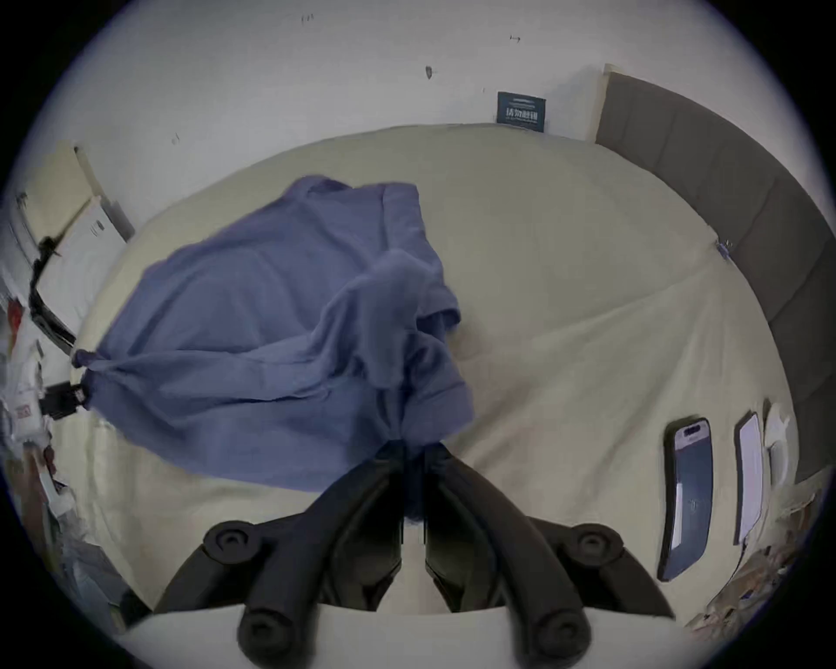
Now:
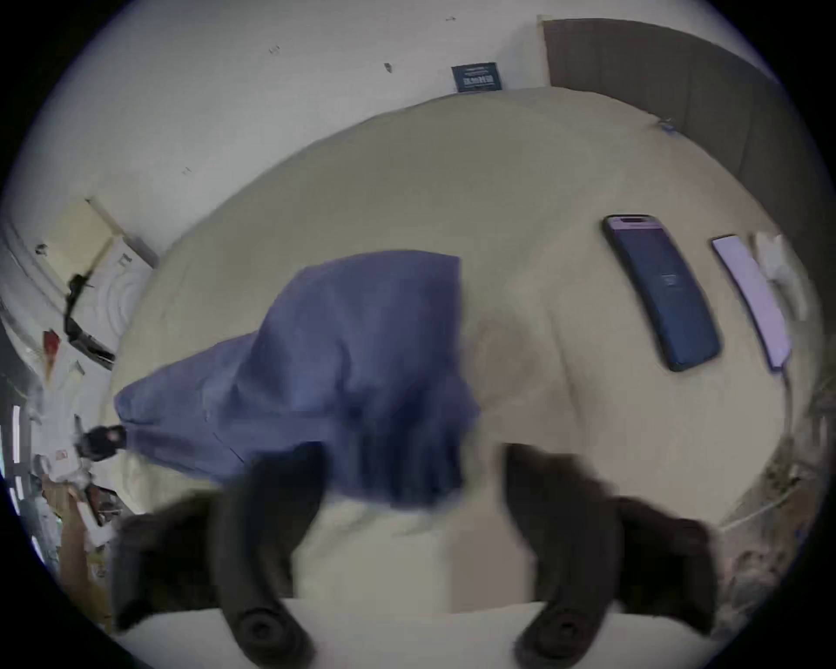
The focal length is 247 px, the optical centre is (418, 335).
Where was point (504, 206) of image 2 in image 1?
[589, 398]
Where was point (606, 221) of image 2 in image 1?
[672, 435]
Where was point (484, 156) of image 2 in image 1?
[562, 271]
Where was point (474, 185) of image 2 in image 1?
[554, 338]
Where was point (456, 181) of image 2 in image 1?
[529, 318]
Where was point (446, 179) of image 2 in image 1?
[515, 307]
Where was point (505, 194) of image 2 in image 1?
[591, 372]
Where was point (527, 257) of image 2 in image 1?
[597, 495]
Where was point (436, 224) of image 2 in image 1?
[502, 416]
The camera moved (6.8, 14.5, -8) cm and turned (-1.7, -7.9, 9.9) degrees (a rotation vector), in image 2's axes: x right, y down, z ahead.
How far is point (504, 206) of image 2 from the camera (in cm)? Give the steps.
In image 1: (589, 398)
Lens distortion: too large to triangulate
Depth ≈ 21.4 cm
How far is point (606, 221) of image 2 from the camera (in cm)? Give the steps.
In image 1: (672, 435)
Lens distortion: too large to triangulate
Depth ≈ 16.8 cm
